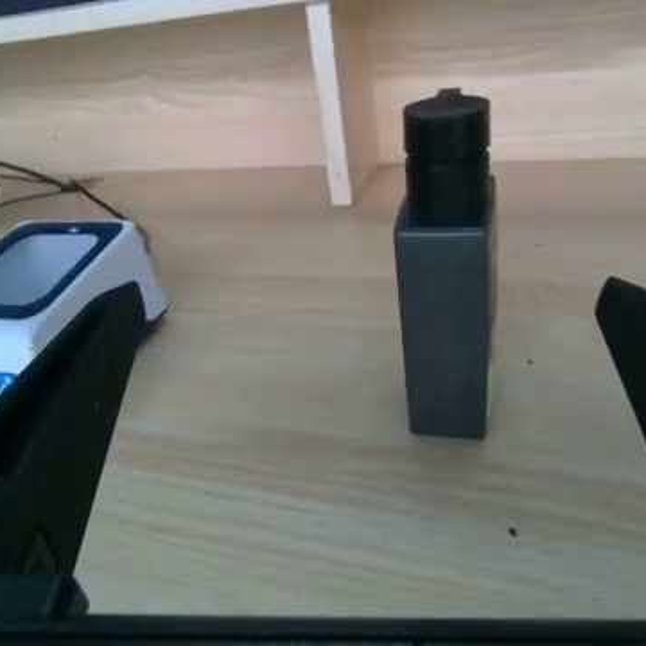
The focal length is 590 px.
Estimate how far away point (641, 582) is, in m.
0.194
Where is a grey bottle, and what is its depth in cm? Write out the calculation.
Position in the image: (444, 307)
Edge pixels: (395, 263), (494, 263)
Span in the image = 494 − 395 = 99 px
Real span ≈ 3.5 cm
Distance from the camera = focal length × real span ÷ span in the image = 590 × 3.5 ÷ 99 = 20.9 cm
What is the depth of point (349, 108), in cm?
47.8
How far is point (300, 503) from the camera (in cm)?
24.2
